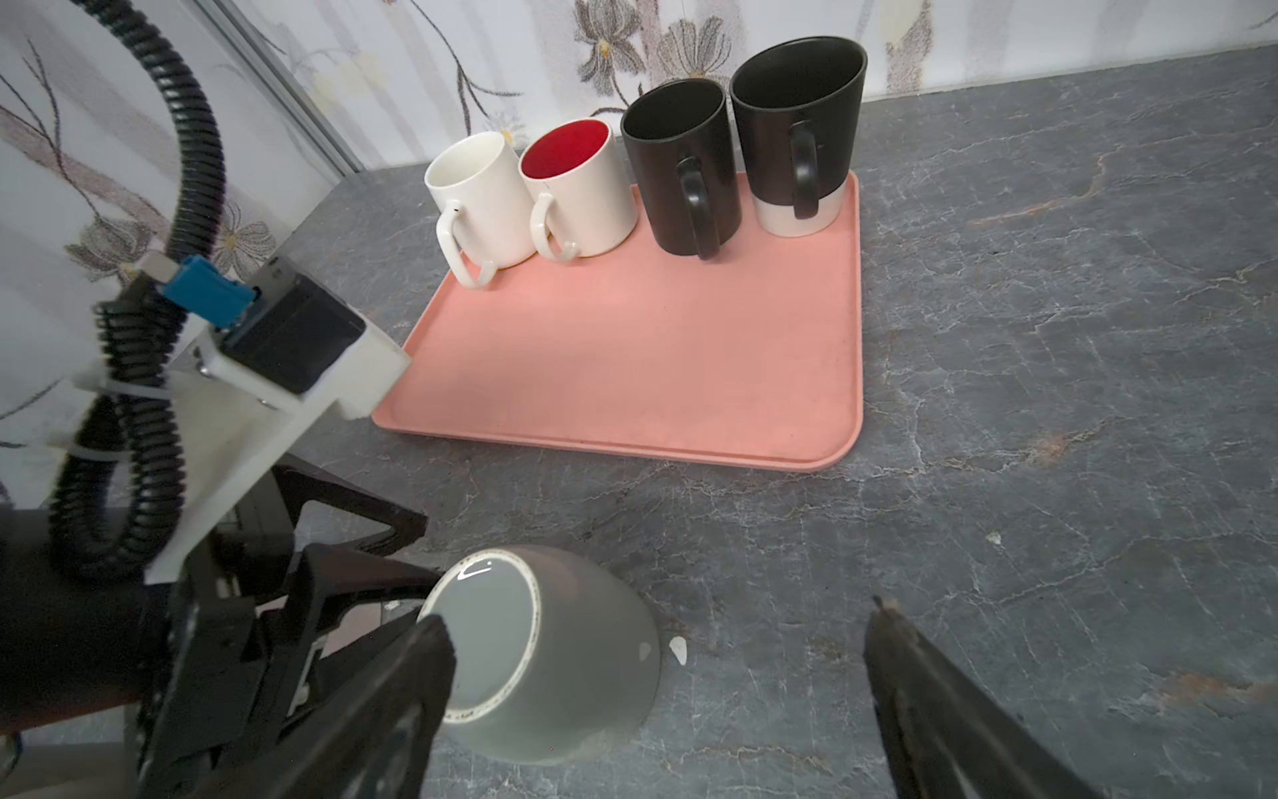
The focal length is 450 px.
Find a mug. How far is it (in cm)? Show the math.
Pixel: (796, 87)
Edges: (736, 124), (852, 143)
Apparent span = sqrt((852 - 736)**2 + (143 - 124)**2) = 118 px
Physical span ~ 7.9 cm
Distance from the camera = focal length * physical span / apparent span = 450 * 7.9 / 118 = 30.1 cm
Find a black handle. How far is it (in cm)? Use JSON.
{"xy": [689, 168], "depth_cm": 31.5}
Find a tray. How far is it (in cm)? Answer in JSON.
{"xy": [636, 351], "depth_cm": 34.4}
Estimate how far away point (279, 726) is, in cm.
14.8
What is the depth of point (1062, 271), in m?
0.286
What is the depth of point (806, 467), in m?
0.248
